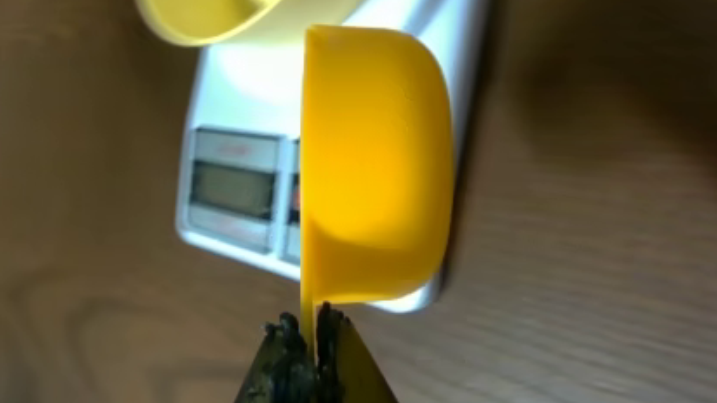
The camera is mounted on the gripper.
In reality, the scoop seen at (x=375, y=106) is 1.1 in wide.
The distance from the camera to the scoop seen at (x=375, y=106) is 4.1 in.
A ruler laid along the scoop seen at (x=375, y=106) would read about 2.0 in.
